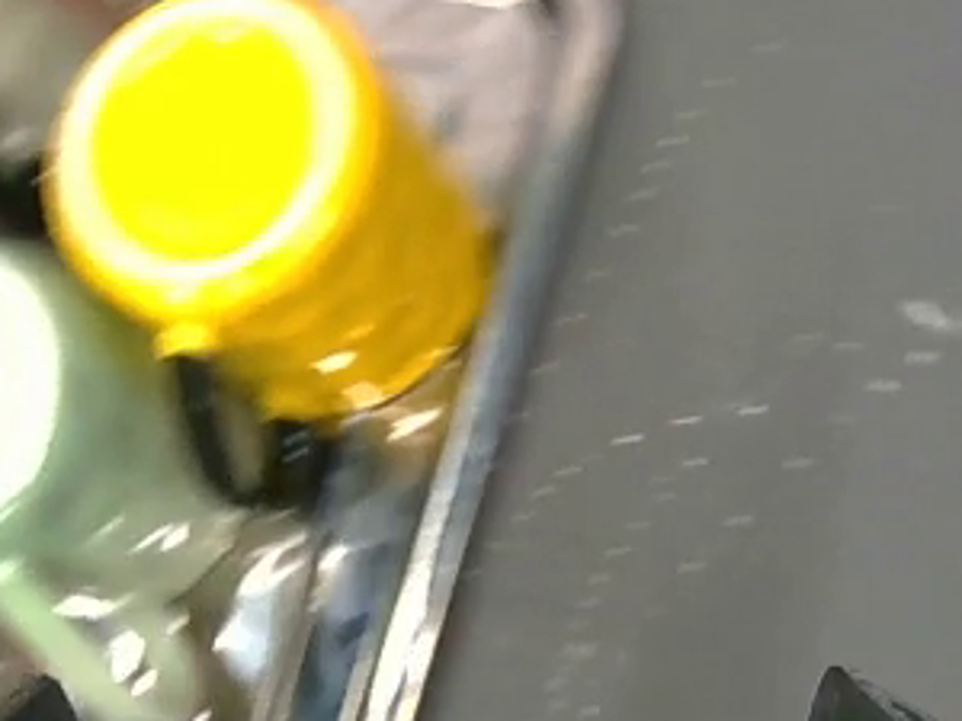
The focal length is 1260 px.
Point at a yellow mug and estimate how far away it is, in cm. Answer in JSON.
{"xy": [248, 193], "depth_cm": 27.8}
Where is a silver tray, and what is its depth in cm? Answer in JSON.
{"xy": [489, 11], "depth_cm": 36.2}
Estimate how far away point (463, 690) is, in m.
0.336
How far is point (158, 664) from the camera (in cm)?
31.3
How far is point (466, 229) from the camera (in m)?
0.329
